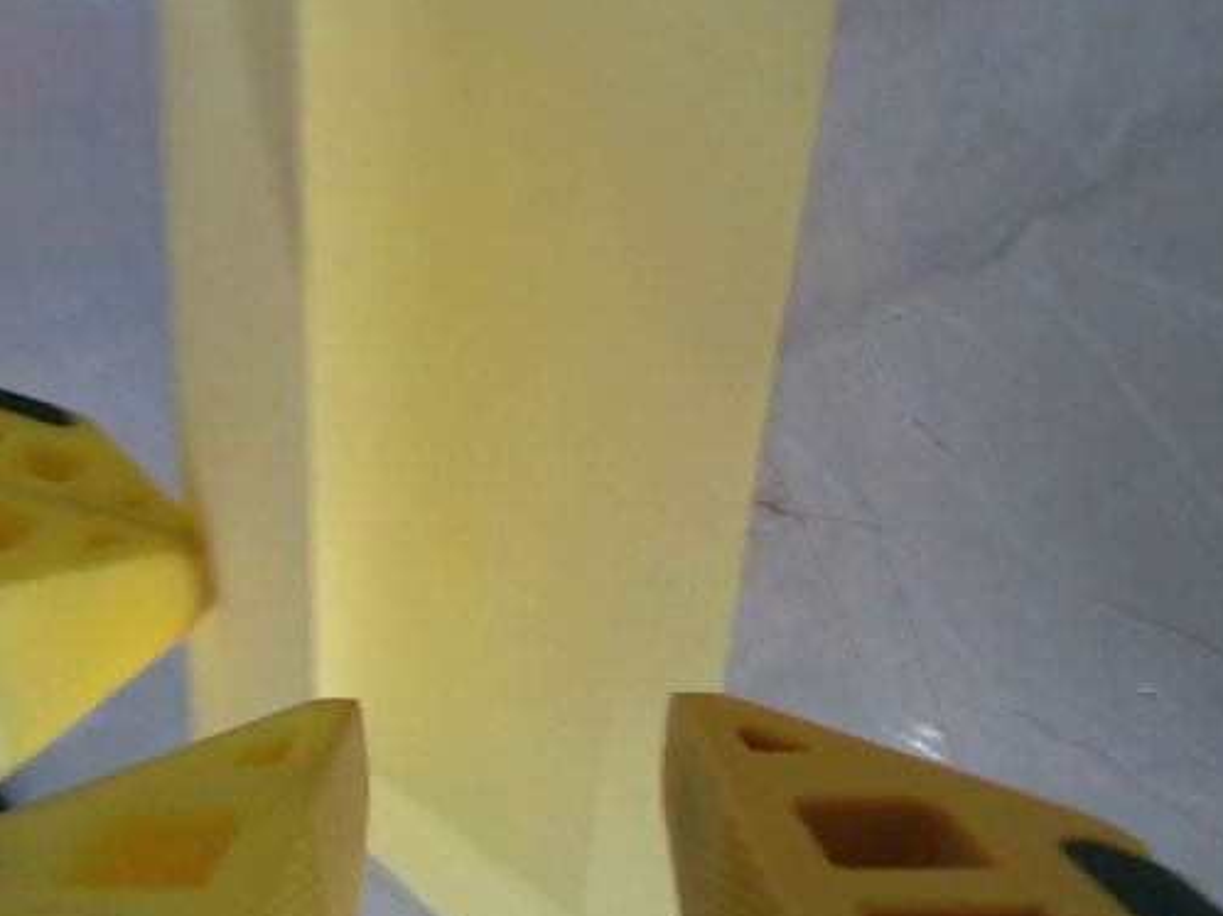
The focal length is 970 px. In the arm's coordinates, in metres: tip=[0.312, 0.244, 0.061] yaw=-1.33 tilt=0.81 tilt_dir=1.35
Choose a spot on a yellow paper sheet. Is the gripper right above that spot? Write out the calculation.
Yellow paper sheet: at (561, 114)
Where the gripper would land: (776, 603)
Offset right in the picture ≈ -0.036 m
Offset up in the picture ≈ 0.068 m
Picture right, in the arm's axes = (cos(yaw), sin(yaw)) = (cos(-1.33), sin(-1.33)) = (0.238, -0.971)
Picture up, in the arm's axes = (-sin(yaw), cos(yaw)) = (0.971, 0.238)
Move = offset right * picture right + offset up * picture up = -0.036 * (0.238, -0.971) + 0.068 * (0.971, 0.238) = (0.057, 0.051) m
Target = tip + move = (0.312, 0.244) + (0.057, 0.051) = (0.369, 0.295) m
Distance to move = sqrt(0.057^2 + 0.051^2) = 0.076 m
Lined up (within 0.02 m)? 0.076 >= 0.02, so no
